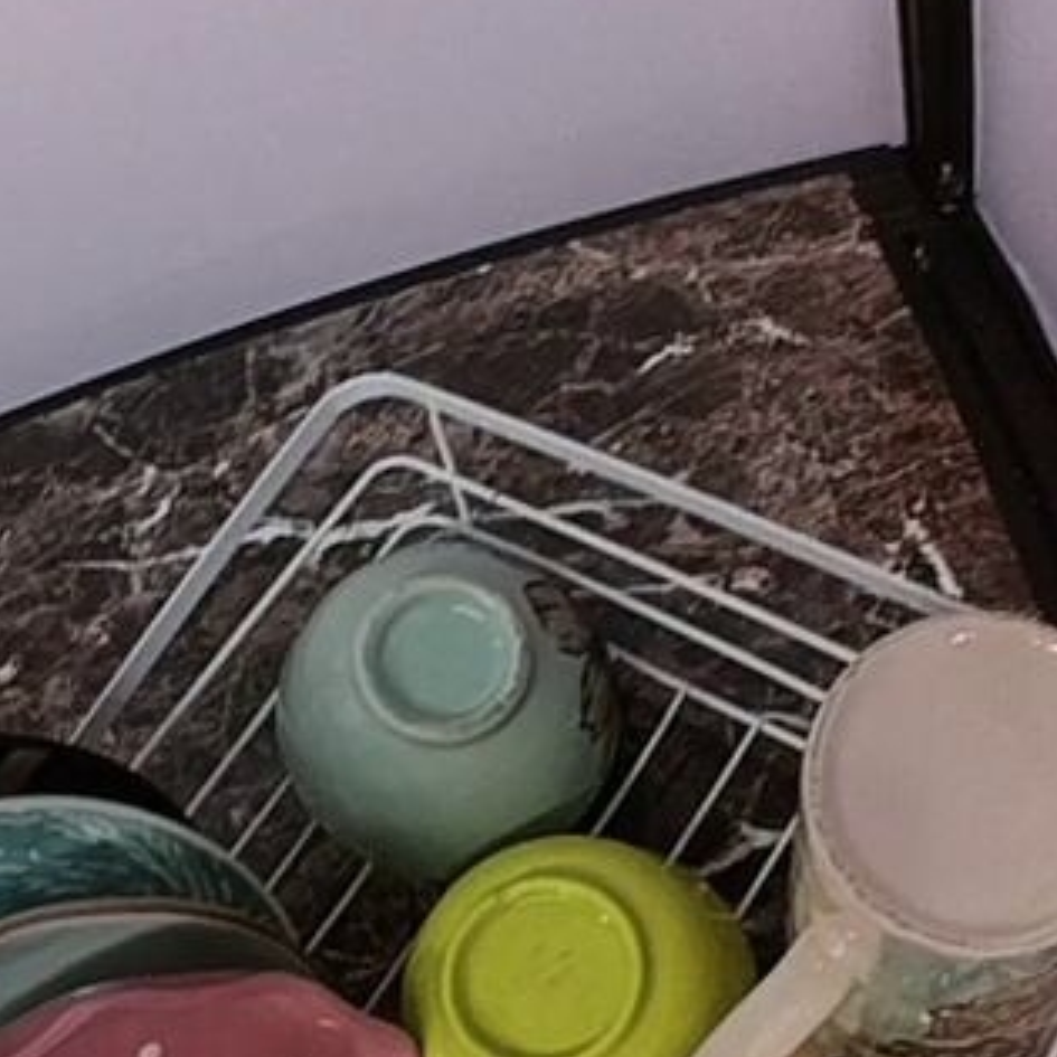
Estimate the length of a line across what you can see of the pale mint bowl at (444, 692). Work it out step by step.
Actual size ≈ 10.9 cm
Edge pixels: (291, 769), (598, 643)
Apparent size = √((598 − 291)² + (769 − 643)²) = 332 px
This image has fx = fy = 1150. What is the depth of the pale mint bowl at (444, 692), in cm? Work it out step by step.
Depth = focal length × actual size / apparent size = 1150 × 10.9 / 332 = 37.8 cm
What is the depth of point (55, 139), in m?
0.506
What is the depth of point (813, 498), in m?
0.431
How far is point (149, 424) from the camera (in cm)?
58.9
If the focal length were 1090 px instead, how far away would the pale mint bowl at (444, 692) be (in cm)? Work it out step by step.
Depth = focal length × actual size / apparent size = 1090 × 10.9 / 332 = 35.8 cm
